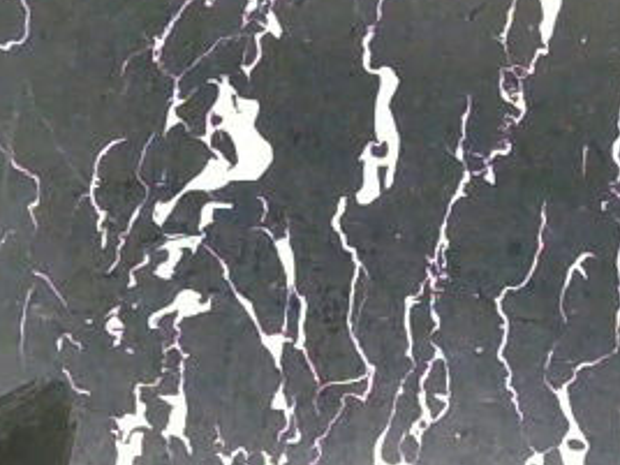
The 3D distance between the spot at x=382, y=174 and the spot at x=142, y=241 comes to 3.6 in.
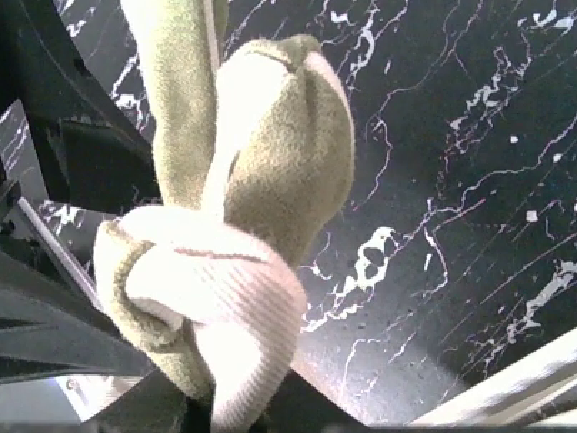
The 3D distance between the spot at x=324, y=127 and the spot at x=312, y=7 comes to 15.4 in.
